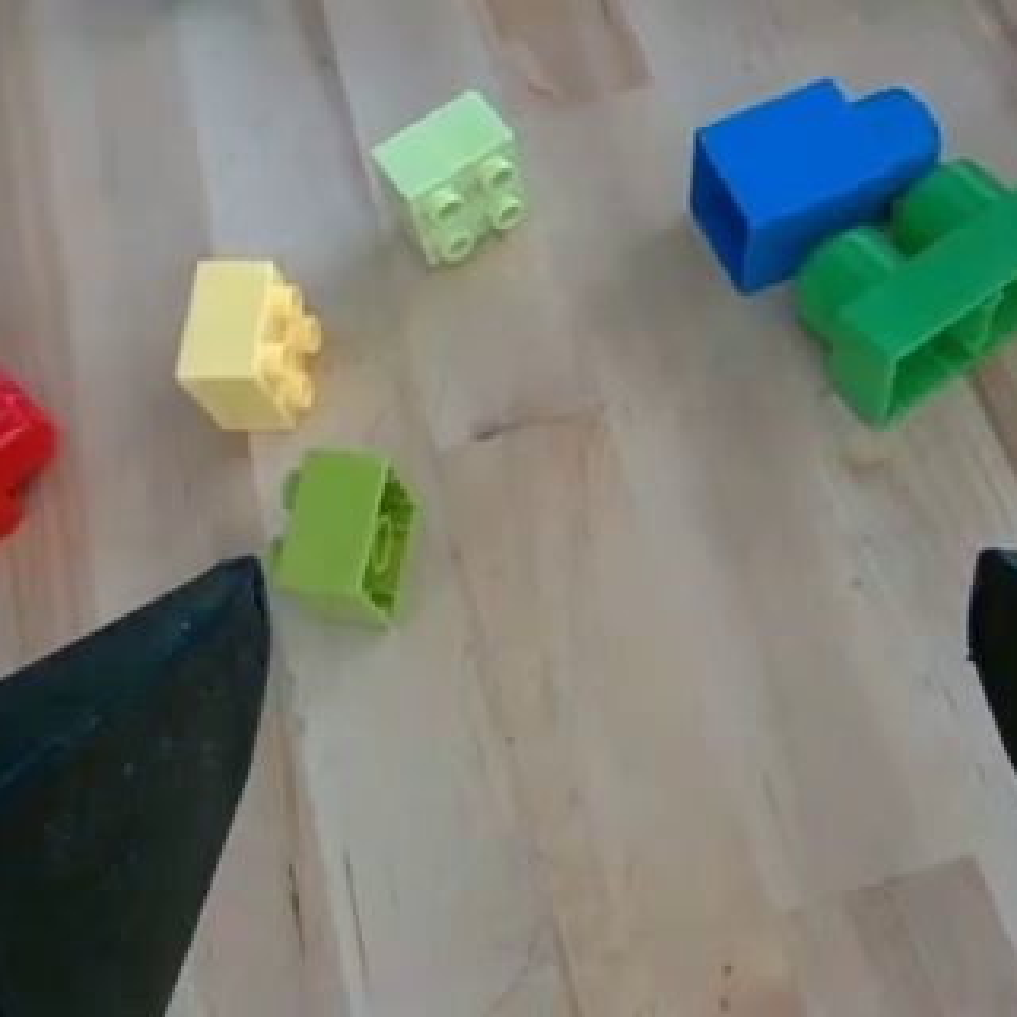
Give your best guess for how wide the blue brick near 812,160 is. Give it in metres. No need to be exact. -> Maybe 0.04m.
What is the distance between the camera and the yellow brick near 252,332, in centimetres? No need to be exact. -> That's 24cm.
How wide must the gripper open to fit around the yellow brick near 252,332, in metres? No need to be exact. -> Approximately 0.03m.
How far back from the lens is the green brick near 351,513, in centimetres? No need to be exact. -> The camera is 22cm from the green brick near 351,513.
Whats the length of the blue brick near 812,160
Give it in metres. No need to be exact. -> I'd say 0.06m.
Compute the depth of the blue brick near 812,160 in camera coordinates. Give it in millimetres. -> Somewhere near 248mm.
